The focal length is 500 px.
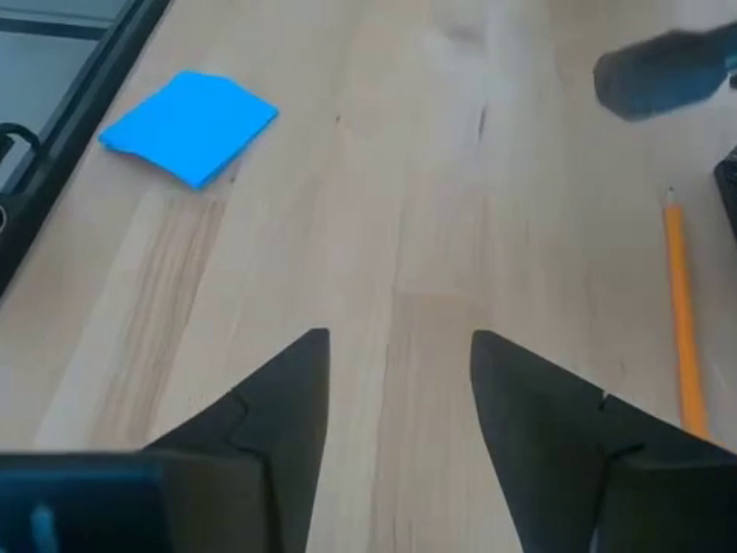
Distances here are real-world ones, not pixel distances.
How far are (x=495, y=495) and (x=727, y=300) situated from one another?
156 mm

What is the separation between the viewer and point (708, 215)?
0.274 m

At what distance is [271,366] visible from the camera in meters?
0.082

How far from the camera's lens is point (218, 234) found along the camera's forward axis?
0.256 metres

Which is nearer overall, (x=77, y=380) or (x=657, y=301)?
(x=77, y=380)

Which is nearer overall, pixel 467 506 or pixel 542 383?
pixel 542 383

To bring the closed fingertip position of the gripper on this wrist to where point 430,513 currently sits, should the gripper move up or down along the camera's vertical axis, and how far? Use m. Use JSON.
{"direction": "down", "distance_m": 0.073}

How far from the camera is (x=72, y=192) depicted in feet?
0.880

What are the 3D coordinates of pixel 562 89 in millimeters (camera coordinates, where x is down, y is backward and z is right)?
(-123, -326, 127)

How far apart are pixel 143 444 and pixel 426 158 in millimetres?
206

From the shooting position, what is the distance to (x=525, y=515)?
0.265 feet

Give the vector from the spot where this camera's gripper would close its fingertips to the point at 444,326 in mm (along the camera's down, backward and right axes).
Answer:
(5, -124, 27)

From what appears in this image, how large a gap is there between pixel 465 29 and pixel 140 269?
278 millimetres

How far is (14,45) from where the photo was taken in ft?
5.096

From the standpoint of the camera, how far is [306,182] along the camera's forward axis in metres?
0.276

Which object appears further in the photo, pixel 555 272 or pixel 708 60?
pixel 555 272

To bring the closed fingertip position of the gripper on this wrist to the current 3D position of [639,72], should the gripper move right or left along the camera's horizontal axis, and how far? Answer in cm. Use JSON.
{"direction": "right", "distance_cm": 9.3}

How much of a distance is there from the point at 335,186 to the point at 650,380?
182mm

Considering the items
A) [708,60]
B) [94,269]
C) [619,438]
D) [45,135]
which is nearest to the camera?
[619,438]

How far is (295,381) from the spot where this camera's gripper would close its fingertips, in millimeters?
39

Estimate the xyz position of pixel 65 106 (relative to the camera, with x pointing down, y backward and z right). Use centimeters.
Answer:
(-10.3, -29.4, -18.4)

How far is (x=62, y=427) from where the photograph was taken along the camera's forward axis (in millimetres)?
202

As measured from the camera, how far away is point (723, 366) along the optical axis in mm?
227

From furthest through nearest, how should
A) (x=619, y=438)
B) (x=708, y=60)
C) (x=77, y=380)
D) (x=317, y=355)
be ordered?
1. (x=77, y=380)
2. (x=708, y=60)
3. (x=317, y=355)
4. (x=619, y=438)

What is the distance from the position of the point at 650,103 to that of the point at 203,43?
0.939ft

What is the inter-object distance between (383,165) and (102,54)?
0.204 meters

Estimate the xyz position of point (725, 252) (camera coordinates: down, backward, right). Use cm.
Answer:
(-1.2, -26.1, 18.7)
